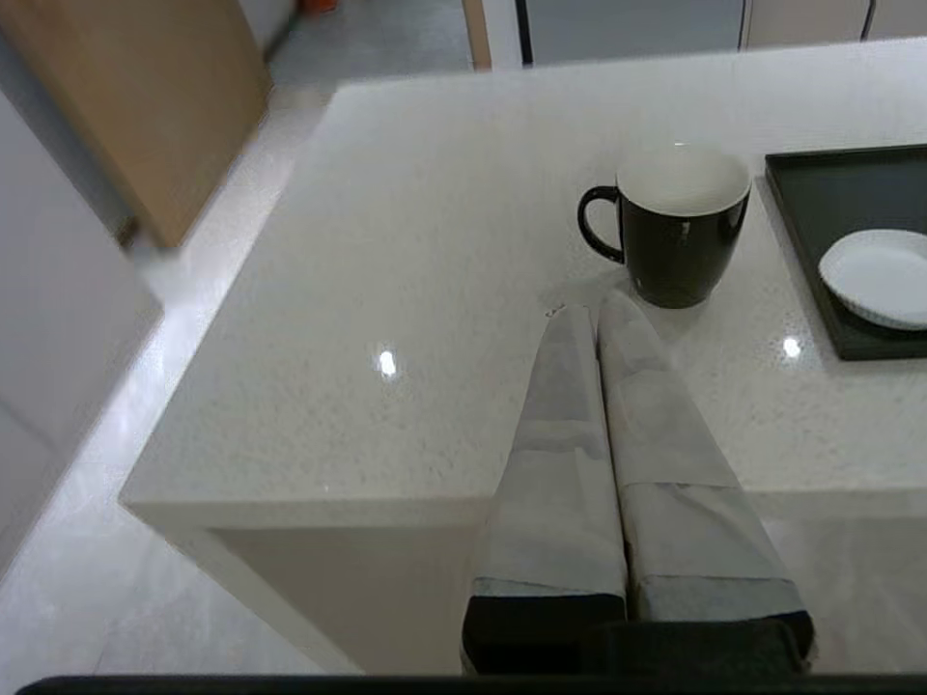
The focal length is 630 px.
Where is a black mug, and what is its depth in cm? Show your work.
Pixel: (679, 194)
Edge pixels: (625, 265), (733, 157)
Apparent size = sqrt((733 - 625)^2 + (265 - 157)^2) = 153 px
Real size: about 10.7 cm
Depth = focal length * real size / apparent size = 630 * 10.7 / 153 = 44.1 cm
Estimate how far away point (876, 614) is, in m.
1.12
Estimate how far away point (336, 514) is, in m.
0.41
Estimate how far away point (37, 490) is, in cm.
147.3
